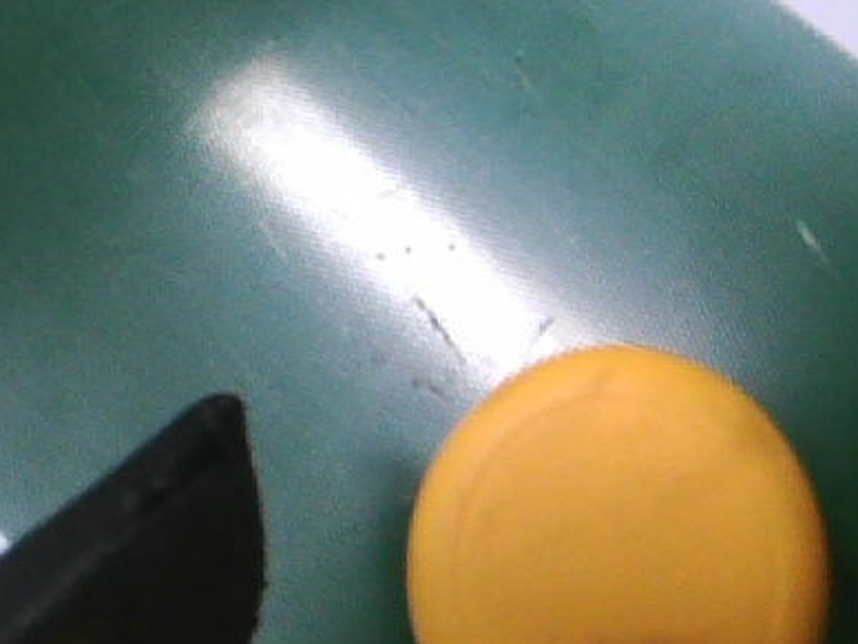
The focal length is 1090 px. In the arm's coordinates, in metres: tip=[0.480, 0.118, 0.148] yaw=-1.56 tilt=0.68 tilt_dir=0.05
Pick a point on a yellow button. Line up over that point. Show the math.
Yellow button: pixel (620, 554)
Going straight down, the gripper lands at: (611, 473)
Error right in the image ≈ 0.001 m
Error up in the image ≈ -0.009 m
Image right, in the arm's axes = (cos(yaw), sin(yaw)) = (cos(-1.56), sin(-1.56)) = (0.011, -1.000)
Image up, in the arm's axes = (-sin(yaw), cos(yaw)) = (1.000, 0.011)
Move = error right * image right + error up * image up = 0.001 * (0.011, -1.000) + (-0.009) * (1.000, 0.011) = (-0.009, -0.001) m
Target = tip + move = (0.480, 0.118) + (-0.009, -0.001) = (0.471, 0.117) m
Distance to move = sqrt((-0.009)^2 + (-0.001)^2) = 0.009 m
Already lined up (within 0.02 m)? 0.009 < 0.02, so yes
